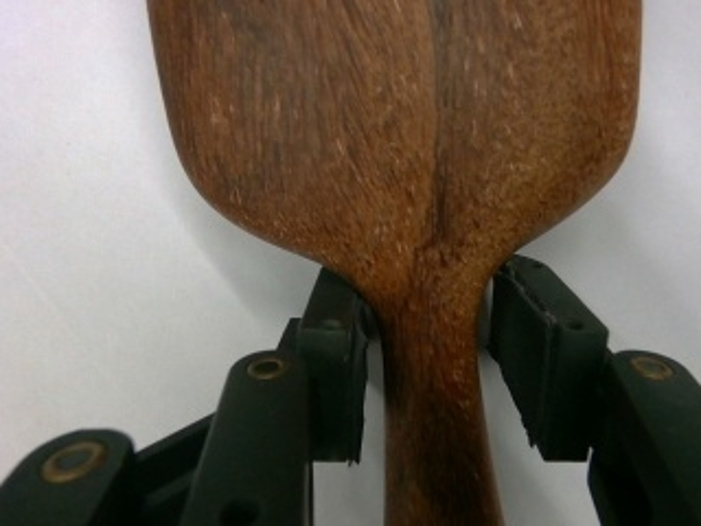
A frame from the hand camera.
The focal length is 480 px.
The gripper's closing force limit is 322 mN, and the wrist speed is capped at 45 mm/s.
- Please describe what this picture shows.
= A brown wooden utensil with a broad, flat head and a narrow handle lies over a plain white surface, with the two black jaws of a gripper on either side of its neck.
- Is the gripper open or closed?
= The gripper is partly open, with its jaws on either side of an object.
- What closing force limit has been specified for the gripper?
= The specified closing force limit is 322 mN.
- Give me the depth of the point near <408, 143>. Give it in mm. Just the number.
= 73
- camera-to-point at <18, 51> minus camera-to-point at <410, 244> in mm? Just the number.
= 39
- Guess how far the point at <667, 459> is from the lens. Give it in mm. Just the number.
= 49
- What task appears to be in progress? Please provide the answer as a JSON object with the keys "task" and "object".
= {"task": "grasping or releasing a utensil", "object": "brown wooden spatula-like utensil"}
